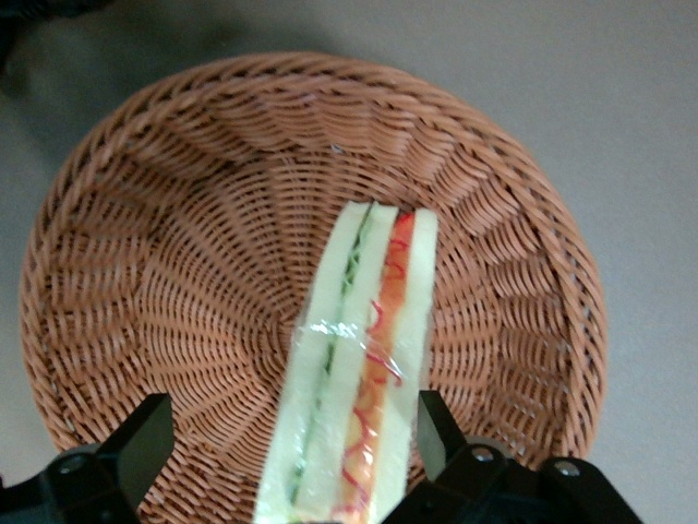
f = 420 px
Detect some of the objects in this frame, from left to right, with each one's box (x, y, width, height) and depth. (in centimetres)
1. brown wicker basket: [21, 53, 584, 470], 24.5 cm
2. packaged sandwich: [254, 202, 183, 322], 14.6 cm

